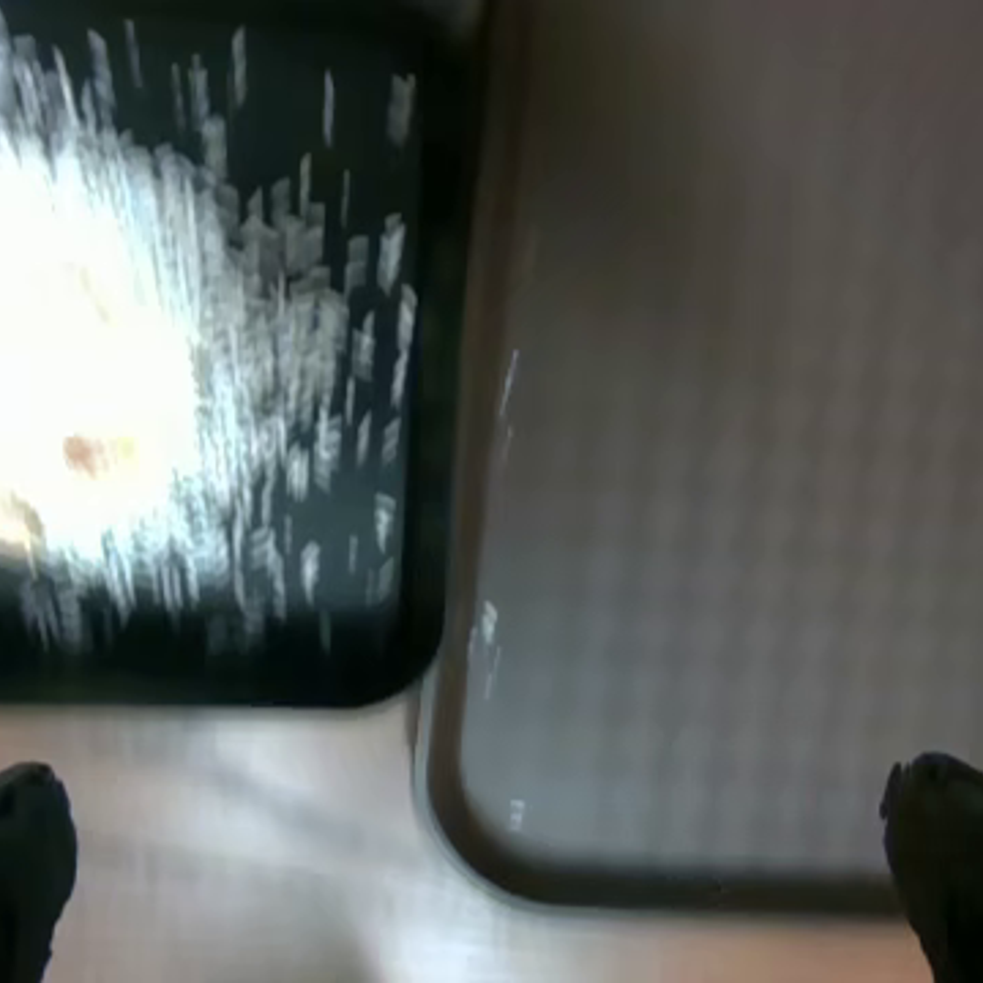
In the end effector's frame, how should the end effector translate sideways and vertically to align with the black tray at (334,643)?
Left: 40 mm / down: 80 mm
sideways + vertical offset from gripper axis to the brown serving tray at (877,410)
Right: 125 mm / down: 26 mm
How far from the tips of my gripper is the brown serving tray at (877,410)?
227 mm
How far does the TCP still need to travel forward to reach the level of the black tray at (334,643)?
141 mm
